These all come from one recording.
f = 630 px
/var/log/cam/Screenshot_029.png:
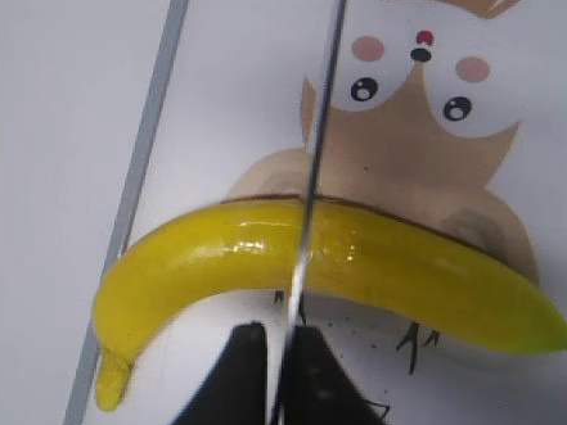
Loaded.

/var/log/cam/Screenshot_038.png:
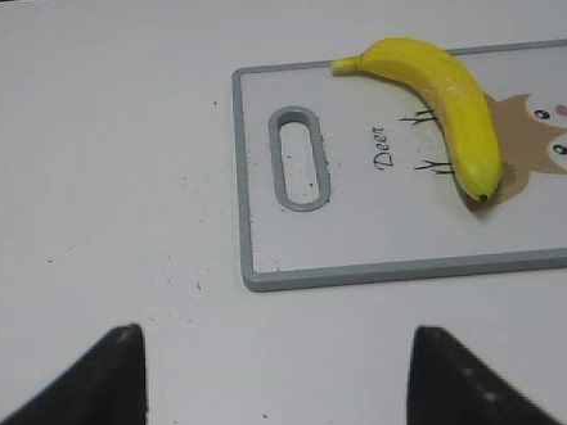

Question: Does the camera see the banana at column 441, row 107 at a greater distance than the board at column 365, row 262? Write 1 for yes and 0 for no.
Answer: 1

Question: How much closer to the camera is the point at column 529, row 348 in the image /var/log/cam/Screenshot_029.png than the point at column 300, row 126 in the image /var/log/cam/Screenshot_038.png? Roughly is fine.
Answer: 27 centimeters

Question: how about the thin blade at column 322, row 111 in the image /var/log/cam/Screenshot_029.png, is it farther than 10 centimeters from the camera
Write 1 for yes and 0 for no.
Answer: 1

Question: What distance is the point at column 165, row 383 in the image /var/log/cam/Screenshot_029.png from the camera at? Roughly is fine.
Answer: about 27 centimeters

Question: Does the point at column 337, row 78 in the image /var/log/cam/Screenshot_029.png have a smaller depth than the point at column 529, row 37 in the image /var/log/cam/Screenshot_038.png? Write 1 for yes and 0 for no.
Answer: 1

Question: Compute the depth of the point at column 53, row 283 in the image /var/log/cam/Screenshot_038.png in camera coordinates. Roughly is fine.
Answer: about 42 centimeters

